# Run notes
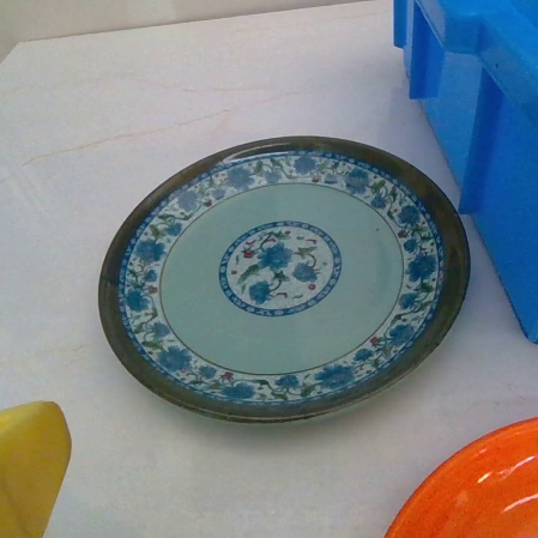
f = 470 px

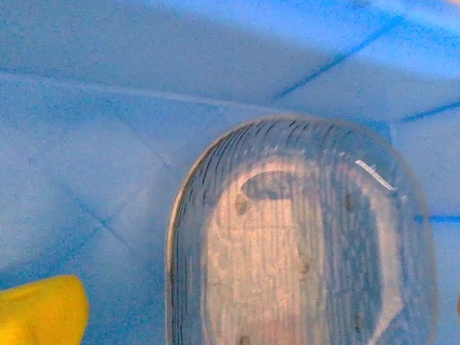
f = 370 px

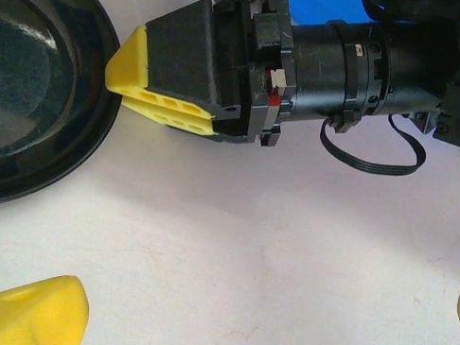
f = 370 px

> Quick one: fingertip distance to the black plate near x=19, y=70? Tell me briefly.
17.5 cm.
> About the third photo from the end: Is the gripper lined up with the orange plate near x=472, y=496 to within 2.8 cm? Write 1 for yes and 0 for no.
0
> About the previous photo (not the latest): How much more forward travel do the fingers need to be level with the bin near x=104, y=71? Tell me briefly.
Roughly 6.8 cm.
